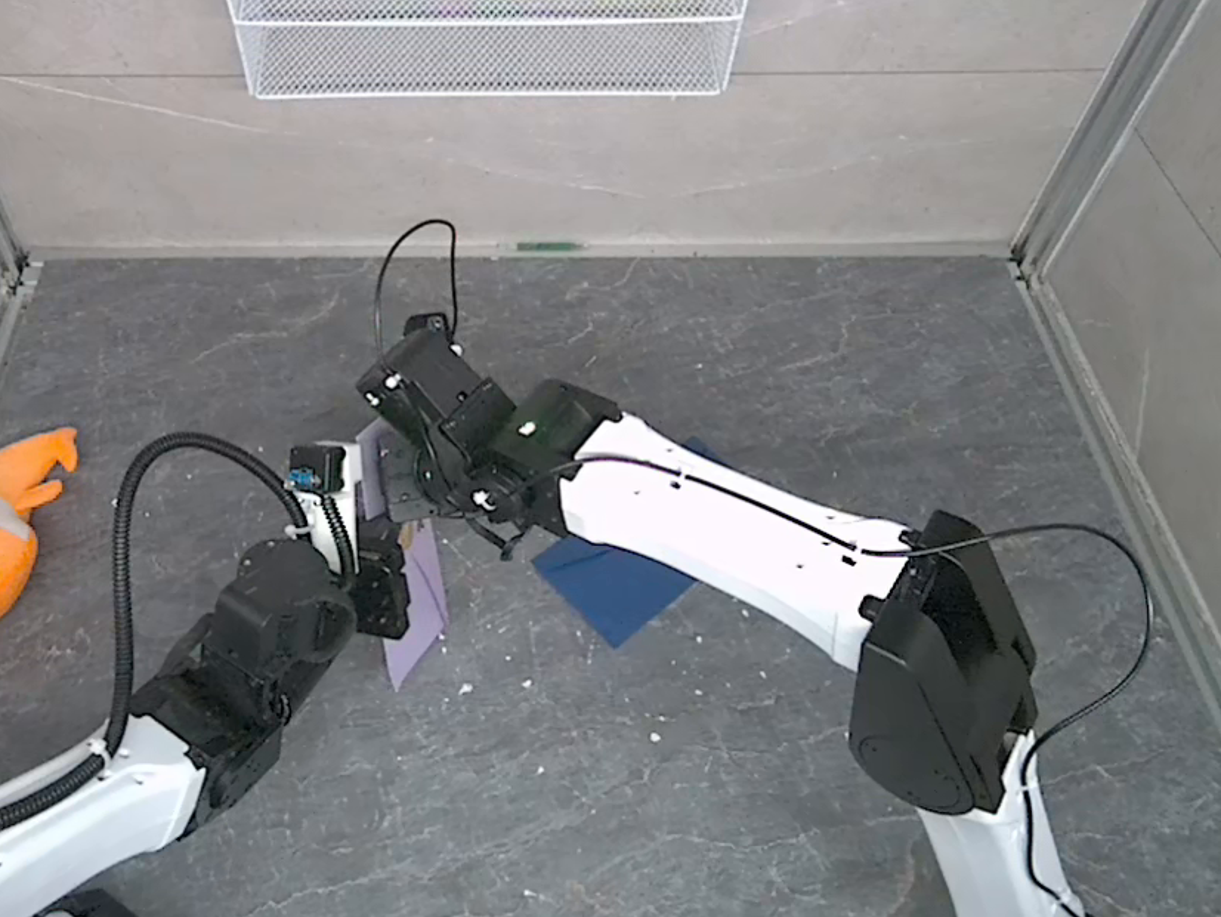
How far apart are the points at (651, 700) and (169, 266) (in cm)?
70.5
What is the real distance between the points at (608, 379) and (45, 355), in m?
0.598
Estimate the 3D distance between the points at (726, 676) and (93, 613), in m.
0.556
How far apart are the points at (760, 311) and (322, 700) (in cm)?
62.2
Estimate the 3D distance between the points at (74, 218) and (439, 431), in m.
0.747
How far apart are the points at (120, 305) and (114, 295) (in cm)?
1.8
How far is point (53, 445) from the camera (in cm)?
100.6
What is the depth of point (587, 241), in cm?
126.7
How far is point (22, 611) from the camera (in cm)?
95.7
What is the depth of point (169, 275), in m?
1.217
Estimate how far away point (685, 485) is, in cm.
57.5
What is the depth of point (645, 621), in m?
0.950
